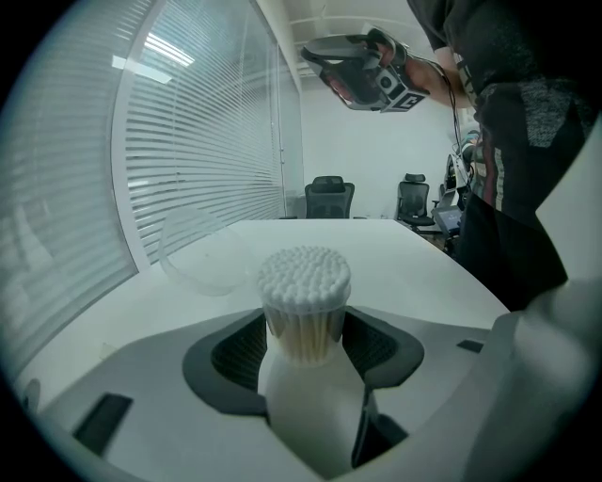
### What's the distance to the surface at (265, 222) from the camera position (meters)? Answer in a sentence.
Seen from the camera, the surface at (265, 222) lies at a depth of 0.516 meters.

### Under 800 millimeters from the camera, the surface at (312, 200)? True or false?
False

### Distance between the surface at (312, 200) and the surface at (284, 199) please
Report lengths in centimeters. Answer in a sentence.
The actual distance between the surface at (312, 200) and the surface at (284, 199) is close to 42.3 centimeters.

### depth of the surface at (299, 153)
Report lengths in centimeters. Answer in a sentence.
The surface at (299, 153) sits 167.1 centimeters from the camera.

